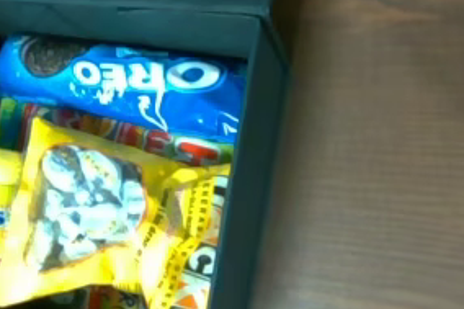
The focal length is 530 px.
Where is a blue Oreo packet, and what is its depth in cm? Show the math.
Position in the image: (167, 90)
Endpoints: (104, 117), (117, 46)
Size in the image = √((117 - 104)² + (117 - 46)²) = 72 px
Real size ≈ 4.2 cm
Depth = focal length · real size / size in the image = 530 · 4.2 / 72 = 30.9 cm
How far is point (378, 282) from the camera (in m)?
0.29
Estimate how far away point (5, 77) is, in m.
0.33
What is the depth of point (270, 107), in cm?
28.9
